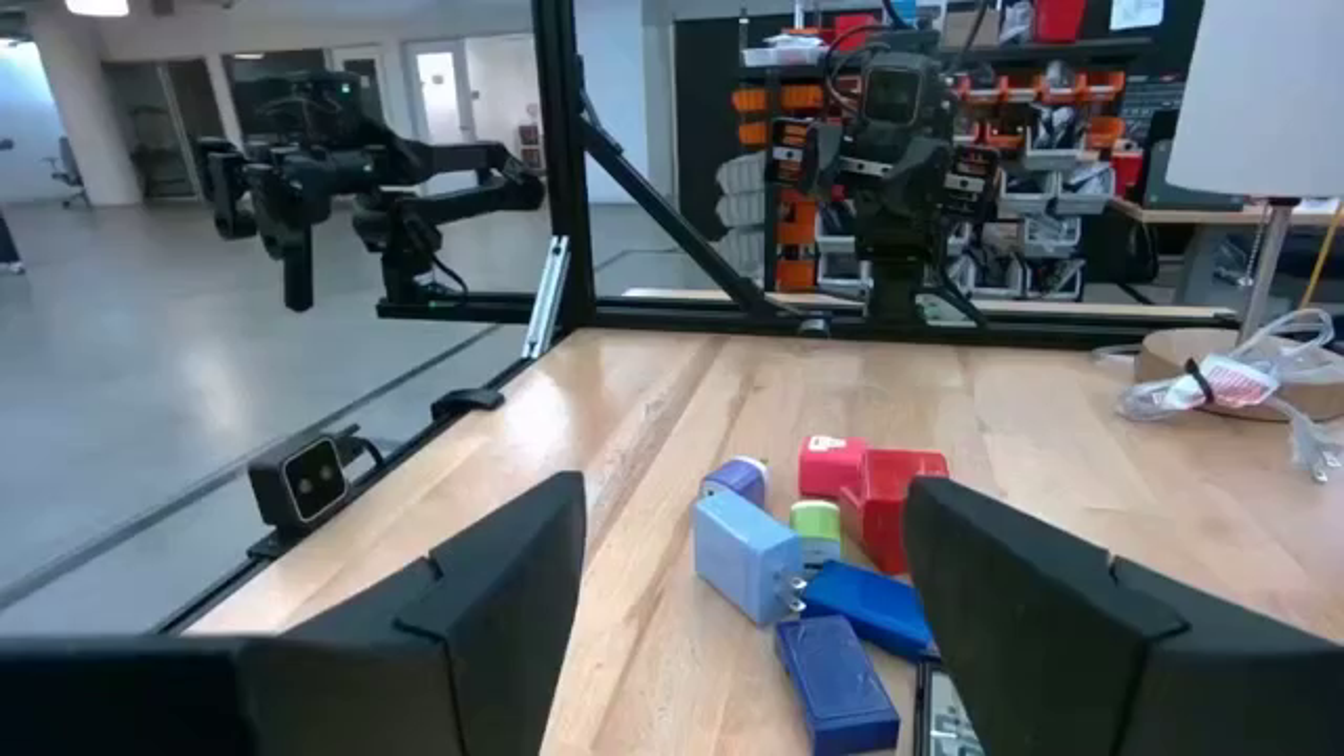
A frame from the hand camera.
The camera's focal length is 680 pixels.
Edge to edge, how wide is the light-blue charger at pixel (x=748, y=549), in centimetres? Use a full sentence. Edge to edge, the light-blue charger at pixel (x=748, y=549) spans 4.8 centimetres.
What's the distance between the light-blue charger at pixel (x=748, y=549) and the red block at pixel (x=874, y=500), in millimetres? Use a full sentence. Going straight from the light-blue charger at pixel (x=748, y=549) to the red block at pixel (x=874, y=500) covers 85 millimetres.
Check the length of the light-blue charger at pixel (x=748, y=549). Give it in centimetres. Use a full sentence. The span of the light-blue charger at pixel (x=748, y=549) along its longest direction is 6.8 centimetres.
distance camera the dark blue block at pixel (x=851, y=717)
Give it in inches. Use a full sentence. The dark blue block at pixel (x=851, y=717) lies at roughly 10.4 inches from the camera.
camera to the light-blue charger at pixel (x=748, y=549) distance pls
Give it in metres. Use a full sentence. Along the camera's viewing axis, the light-blue charger at pixel (x=748, y=549) is 0.324 metres out.
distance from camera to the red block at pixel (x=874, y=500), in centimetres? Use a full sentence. The red block at pixel (x=874, y=500) is at a depth of 36.6 centimetres.
